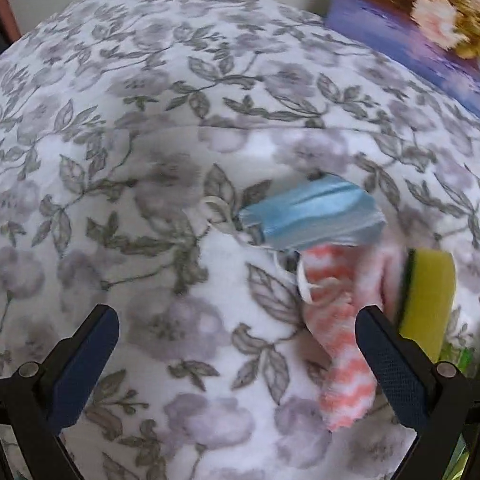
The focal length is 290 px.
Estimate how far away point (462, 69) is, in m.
0.279
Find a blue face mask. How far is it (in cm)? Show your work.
Location: (327, 211)
Endpoints: (239, 219), (376, 206)
Span in the image = sqrt((376 - 239)^2 + (219 - 206)^2) = 138 px
Actual span ≈ 10.1 cm
Distance from the camera = focal length * actual span / span in the image = 290 * 10.1 / 138 = 21.2 cm
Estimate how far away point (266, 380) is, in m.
0.193
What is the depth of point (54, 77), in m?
0.312
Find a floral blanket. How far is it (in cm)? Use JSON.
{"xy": [51, 196], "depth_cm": 24.3}
